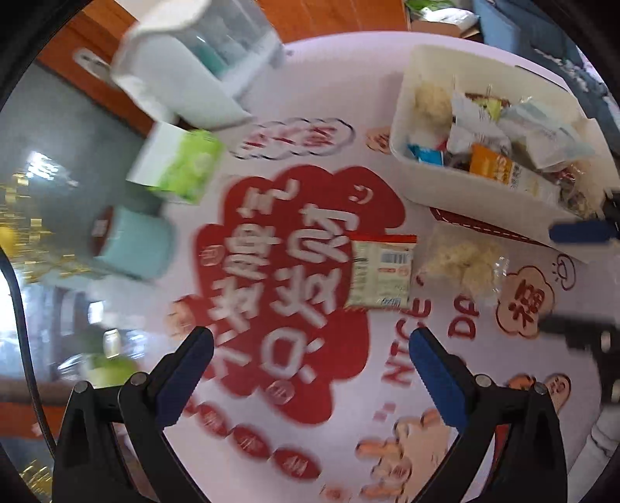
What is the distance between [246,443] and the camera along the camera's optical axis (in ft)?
0.797

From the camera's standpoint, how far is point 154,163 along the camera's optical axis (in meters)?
0.318

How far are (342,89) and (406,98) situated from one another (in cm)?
17.8

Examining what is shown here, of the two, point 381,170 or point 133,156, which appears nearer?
point 381,170

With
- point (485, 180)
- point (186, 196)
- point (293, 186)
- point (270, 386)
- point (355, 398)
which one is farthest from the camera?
point (186, 196)

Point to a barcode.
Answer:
(395,258)

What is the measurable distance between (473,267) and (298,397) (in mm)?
227

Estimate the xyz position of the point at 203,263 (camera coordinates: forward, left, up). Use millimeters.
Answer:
(331, 156, -1)

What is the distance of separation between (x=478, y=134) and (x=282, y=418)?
15.47 inches

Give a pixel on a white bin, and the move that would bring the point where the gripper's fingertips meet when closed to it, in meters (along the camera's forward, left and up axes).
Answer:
(465, 190), offset (0.036, -0.136, 0.097)

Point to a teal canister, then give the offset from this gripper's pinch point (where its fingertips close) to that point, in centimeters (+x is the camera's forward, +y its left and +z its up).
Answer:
[132, 240], offset (15.9, 26.7, 6.8)

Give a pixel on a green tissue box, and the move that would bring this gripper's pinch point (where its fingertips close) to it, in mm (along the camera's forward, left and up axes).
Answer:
(178,166), offset (194, 210, 190)

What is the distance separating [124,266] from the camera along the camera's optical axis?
11.65 inches

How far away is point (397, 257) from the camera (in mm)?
226

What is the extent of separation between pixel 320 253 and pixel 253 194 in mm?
140

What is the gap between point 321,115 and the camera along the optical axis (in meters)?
0.322

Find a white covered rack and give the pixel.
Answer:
(186,70)

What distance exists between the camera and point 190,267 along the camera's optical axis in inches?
13.36

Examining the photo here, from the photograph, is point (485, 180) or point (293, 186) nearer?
point (485, 180)

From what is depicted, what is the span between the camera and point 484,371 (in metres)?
0.176

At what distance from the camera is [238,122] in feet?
1.247

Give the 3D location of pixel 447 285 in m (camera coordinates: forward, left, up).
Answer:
(0.213, -0.142, -0.024)
